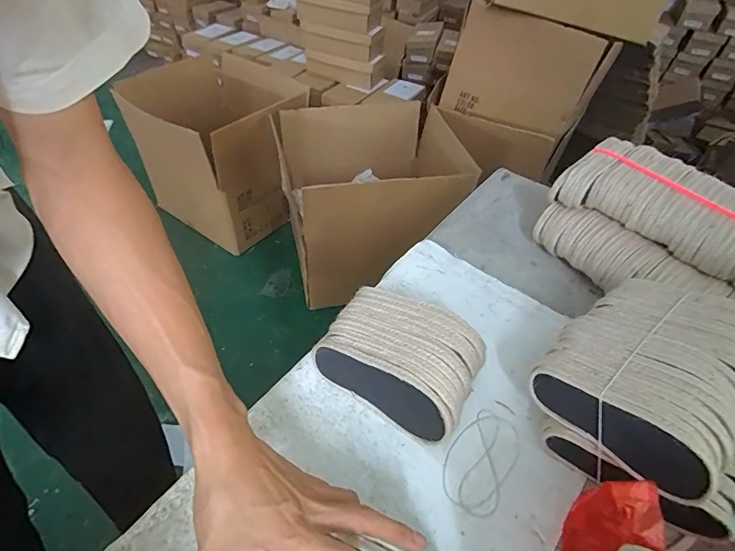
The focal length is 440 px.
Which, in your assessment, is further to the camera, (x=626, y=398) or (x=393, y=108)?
(x=393, y=108)

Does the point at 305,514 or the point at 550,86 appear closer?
the point at 305,514

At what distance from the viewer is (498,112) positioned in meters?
1.357

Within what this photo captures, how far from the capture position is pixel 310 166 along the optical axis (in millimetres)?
1384

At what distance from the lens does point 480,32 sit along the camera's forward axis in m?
1.263

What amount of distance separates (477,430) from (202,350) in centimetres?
30.1

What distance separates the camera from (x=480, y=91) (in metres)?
1.364

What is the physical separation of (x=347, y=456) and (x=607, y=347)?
0.277 metres

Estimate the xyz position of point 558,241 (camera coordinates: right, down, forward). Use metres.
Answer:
(0.269, -0.047, 0.622)

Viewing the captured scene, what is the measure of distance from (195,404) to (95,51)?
245mm

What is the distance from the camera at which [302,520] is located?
0.320 meters

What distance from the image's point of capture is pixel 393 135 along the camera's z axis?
1.447m

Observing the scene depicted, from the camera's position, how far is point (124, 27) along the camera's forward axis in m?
0.296

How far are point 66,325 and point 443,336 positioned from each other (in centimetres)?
44.2

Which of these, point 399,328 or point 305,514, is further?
point 399,328

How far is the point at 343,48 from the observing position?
143.8 centimetres

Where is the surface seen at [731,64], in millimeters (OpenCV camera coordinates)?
(1287, -747, 1562)

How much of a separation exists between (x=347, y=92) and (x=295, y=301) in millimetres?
729

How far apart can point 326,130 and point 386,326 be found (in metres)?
1.053

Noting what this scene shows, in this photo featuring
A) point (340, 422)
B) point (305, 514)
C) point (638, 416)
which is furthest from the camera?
point (340, 422)

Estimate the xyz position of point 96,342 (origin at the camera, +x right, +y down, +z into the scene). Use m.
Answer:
(-0.342, 0.085, 0.556)

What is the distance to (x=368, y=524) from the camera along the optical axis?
33.2cm

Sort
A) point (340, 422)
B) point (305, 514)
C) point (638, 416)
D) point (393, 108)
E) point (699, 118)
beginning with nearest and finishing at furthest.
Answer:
point (305, 514)
point (638, 416)
point (340, 422)
point (393, 108)
point (699, 118)
